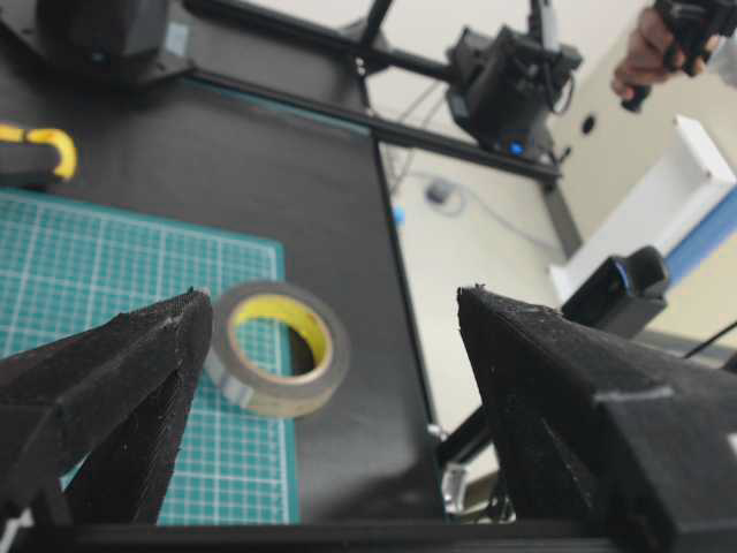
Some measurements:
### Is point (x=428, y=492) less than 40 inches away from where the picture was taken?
Yes.

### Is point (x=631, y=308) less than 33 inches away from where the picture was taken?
Yes.

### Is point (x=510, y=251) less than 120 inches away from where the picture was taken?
Yes.

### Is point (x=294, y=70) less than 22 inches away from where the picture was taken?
No.

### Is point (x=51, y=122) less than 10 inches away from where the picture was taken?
No.

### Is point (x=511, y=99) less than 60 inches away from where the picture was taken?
Yes.

